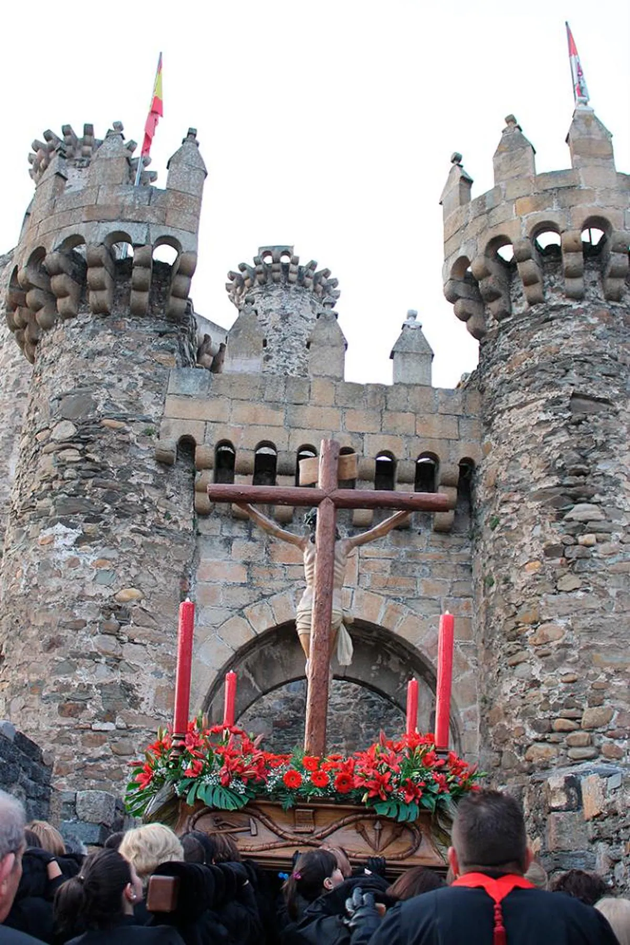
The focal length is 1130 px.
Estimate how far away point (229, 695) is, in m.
7.469
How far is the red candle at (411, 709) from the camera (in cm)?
687.1
